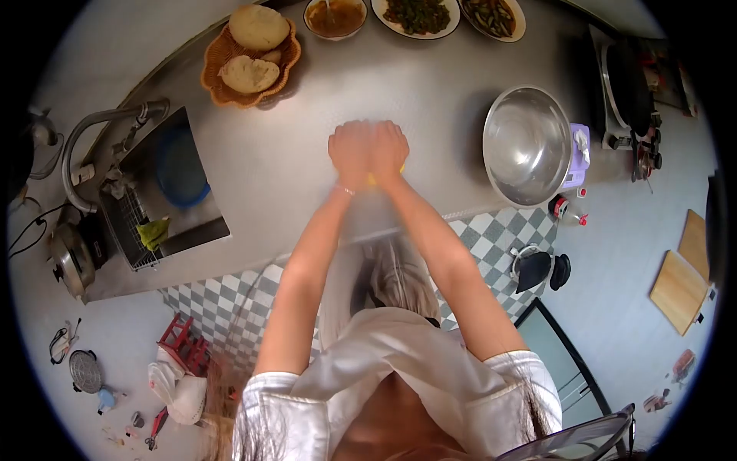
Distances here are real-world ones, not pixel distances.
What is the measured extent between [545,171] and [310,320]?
0.61 m

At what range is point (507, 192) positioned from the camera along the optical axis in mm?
464

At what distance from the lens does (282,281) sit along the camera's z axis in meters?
0.30

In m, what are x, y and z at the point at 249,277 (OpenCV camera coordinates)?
(-0.844, 0.337, 1.550)

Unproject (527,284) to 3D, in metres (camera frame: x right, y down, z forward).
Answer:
(1.154, 0.384, 1.369)

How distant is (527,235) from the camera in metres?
1.45

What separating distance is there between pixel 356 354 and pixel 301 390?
79 mm

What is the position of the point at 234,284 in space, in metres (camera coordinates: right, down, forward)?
(-1.028, 0.423, 1.623)

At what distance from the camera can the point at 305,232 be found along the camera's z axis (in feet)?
1.19

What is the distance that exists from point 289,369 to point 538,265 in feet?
5.56

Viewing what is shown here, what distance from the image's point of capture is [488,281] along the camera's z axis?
62.28 inches

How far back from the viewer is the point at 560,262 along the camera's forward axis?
117.7 centimetres

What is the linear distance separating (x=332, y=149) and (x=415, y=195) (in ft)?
0.57

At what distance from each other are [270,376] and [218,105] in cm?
45.9

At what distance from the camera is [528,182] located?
47.5 centimetres

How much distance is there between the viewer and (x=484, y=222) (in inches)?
54.46

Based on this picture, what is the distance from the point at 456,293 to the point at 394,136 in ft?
0.94

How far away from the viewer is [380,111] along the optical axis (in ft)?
3.62
